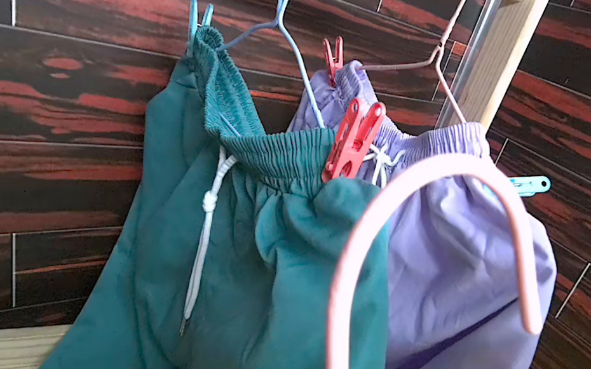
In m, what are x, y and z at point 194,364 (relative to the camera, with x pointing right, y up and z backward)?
(-0.085, -0.145, -0.362)

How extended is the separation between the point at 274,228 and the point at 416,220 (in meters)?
0.166

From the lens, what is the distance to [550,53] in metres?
0.719

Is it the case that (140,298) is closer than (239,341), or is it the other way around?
(239,341)

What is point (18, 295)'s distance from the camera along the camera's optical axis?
1.832ft

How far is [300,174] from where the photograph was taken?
28.4 cm

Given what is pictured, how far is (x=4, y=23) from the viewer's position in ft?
1.405

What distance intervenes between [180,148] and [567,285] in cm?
66.0

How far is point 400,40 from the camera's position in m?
0.705

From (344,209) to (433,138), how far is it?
178mm

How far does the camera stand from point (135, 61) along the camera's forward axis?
0.504m

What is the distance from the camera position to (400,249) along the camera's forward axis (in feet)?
1.325

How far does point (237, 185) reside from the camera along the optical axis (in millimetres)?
359

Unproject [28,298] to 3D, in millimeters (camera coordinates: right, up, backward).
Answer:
(-343, -140, -569)

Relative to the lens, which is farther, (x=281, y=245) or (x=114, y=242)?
(x=114, y=242)

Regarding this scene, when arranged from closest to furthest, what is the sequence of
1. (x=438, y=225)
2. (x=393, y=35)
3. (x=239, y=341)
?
(x=239, y=341) → (x=438, y=225) → (x=393, y=35)

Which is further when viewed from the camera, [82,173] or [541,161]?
[541,161]

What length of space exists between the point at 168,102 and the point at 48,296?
1.045ft

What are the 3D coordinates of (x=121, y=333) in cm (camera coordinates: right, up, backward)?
(-20.2, -16.5, -50.6)

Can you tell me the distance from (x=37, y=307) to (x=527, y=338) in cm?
58.8

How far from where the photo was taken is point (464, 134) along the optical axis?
14.45 inches

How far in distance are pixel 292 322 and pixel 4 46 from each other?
0.388 m

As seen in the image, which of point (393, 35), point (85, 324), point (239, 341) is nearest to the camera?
point (239, 341)
